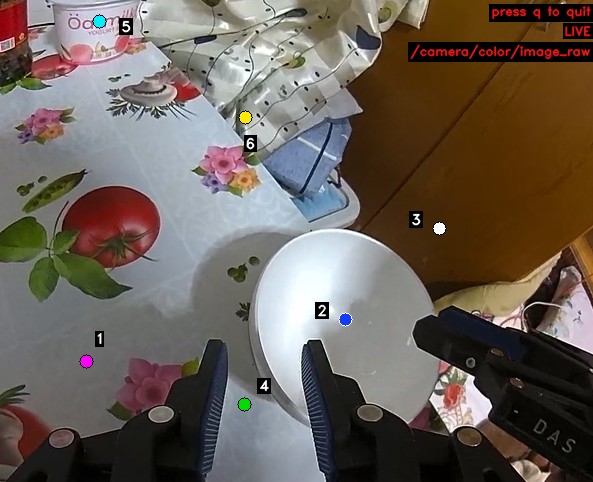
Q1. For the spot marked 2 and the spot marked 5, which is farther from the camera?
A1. The spot marked 5

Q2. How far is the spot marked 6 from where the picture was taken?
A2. 48.6 centimeters

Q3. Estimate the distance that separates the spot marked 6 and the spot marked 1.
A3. 42.6 centimeters

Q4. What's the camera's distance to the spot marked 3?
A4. 85.0 centimeters

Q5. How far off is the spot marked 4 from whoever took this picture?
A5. 17.1 centimeters

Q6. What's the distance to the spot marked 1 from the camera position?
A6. 14.7 centimeters

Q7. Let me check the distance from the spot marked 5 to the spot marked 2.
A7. 36.1 centimeters

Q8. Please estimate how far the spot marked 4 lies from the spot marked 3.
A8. 80.8 centimeters

